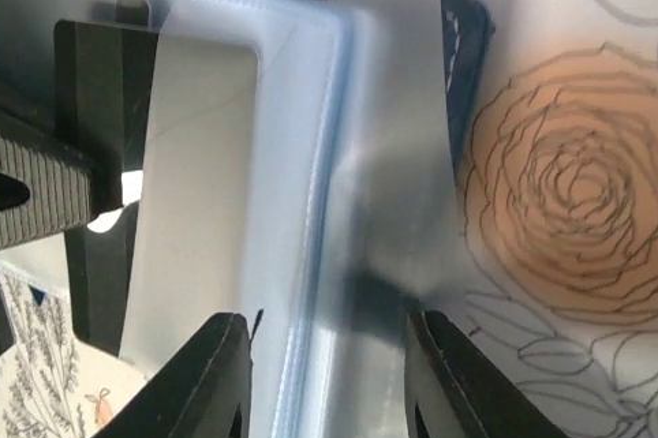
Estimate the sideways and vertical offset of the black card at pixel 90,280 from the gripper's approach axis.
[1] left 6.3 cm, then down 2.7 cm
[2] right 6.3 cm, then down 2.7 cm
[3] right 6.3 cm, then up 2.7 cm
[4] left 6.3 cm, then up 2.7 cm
[1]
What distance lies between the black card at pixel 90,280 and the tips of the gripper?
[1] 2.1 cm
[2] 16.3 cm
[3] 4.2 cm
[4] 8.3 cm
[4]
